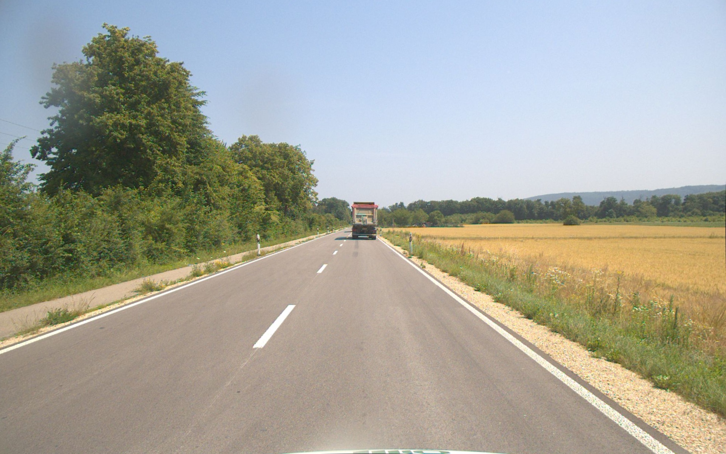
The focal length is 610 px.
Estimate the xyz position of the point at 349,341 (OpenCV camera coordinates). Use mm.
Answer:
(-256, 1497, 8100)

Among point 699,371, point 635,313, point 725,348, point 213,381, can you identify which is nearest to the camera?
point 213,381

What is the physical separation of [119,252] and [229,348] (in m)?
17.0

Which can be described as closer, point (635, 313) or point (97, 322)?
point (635, 313)

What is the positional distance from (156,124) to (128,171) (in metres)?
3.09

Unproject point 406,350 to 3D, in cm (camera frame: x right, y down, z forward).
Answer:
(46, 150, 752)

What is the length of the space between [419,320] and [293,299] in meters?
3.38

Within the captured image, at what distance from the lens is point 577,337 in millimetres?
8977

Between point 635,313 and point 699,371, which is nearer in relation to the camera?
point 699,371

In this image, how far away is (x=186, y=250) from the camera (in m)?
28.3

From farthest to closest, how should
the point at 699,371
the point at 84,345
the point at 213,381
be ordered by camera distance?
the point at 84,345
the point at 699,371
the point at 213,381

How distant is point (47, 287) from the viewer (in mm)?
17807

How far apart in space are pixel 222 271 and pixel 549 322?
14795 mm

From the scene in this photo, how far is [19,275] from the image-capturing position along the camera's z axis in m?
17.1

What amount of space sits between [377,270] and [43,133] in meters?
22.7

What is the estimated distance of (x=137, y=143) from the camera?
1290 inches

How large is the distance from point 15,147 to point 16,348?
10.7 m

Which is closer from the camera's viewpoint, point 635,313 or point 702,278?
point 635,313

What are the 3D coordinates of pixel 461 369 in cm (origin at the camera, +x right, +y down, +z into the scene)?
(101, 151, 665)

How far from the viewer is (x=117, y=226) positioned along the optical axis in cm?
2300

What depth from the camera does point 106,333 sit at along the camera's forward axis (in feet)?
30.2

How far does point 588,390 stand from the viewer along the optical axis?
5.79m

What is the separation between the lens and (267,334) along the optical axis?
28.1 feet
